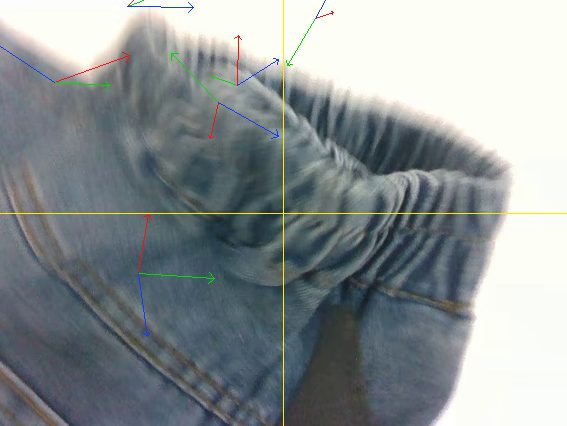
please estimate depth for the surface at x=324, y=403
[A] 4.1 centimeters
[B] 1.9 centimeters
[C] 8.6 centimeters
C
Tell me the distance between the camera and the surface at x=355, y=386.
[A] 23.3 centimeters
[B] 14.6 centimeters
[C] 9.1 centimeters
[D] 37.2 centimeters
C
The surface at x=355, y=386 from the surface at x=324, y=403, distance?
0.8 centimeters.
